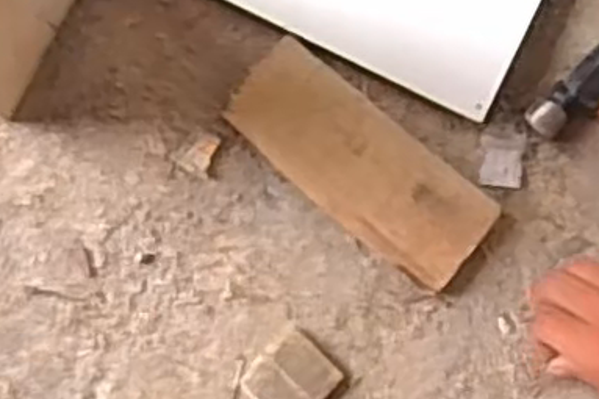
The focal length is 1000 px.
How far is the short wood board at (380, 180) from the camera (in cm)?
61.1
